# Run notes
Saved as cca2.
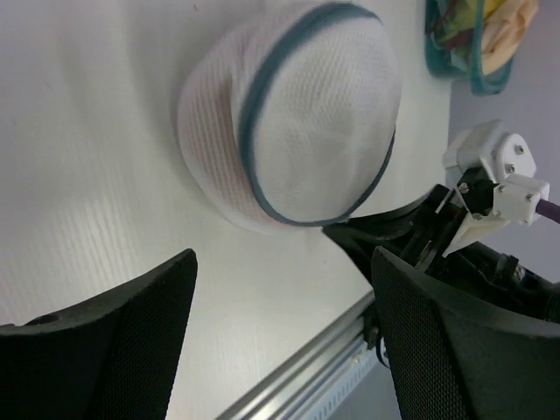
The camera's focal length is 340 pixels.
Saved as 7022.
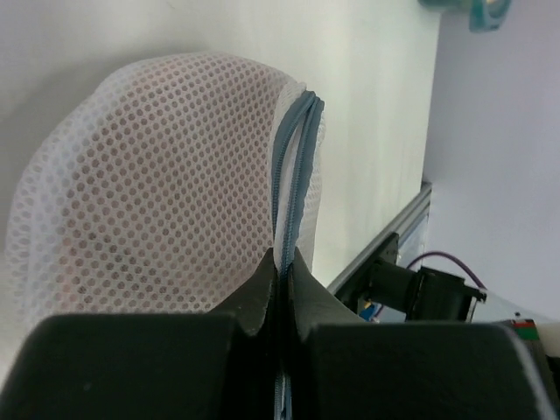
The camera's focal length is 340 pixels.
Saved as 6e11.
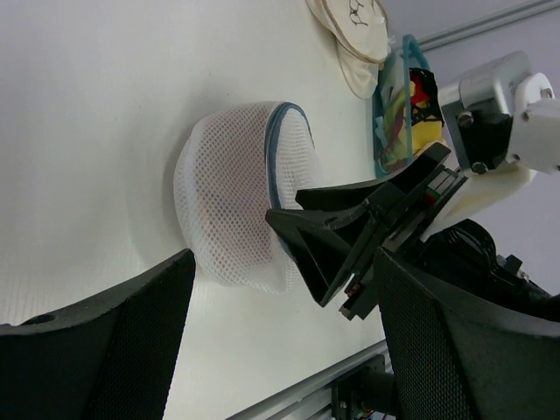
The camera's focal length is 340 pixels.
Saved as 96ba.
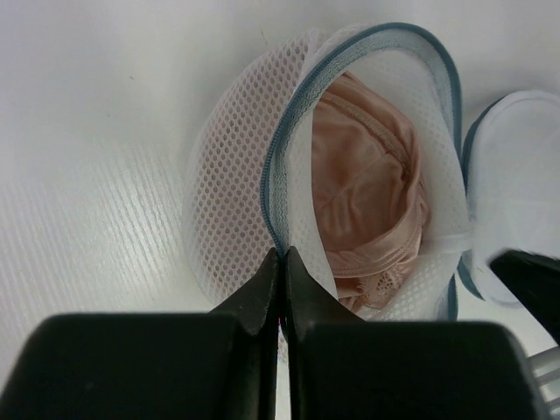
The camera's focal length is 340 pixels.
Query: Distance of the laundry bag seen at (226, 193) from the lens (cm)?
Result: Roughly 17.8 cm.
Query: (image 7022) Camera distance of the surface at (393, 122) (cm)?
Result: The depth is 47.3 cm.
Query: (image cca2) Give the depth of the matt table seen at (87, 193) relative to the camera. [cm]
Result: 20.6 cm from the camera.
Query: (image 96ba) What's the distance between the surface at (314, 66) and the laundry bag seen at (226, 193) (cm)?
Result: They're about 7.5 cm apart.
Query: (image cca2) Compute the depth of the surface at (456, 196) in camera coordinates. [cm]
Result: Estimated at 23.9 cm.
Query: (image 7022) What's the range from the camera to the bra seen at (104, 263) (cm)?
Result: 15.2 cm, roughly.
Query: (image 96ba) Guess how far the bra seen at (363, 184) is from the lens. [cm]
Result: I'd say 19.4 cm.
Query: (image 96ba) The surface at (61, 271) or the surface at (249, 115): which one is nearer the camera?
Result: I'd say the surface at (249, 115).
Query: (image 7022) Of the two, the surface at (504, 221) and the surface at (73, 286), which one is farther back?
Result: It would be the surface at (504, 221).
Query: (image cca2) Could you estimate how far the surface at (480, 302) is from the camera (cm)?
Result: Roughly 8.9 cm.
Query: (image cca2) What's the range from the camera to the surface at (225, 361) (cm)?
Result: It's roughly 31.3 cm from the lens.
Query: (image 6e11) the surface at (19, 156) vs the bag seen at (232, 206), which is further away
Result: The bag seen at (232, 206) is the more distant one.
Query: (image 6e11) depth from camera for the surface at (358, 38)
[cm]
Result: Close to 56.6 cm.
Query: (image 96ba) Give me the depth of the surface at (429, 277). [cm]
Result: Its depth is about 18.5 cm.
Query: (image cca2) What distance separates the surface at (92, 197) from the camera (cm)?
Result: It's about 20.9 cm away.
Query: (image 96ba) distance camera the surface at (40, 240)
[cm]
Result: Looks like 20.6 cm.
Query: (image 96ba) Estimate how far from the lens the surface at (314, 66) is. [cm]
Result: Maybe 13.9 cm.
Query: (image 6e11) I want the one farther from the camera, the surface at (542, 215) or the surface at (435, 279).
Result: It would be the surface at (542, 215).
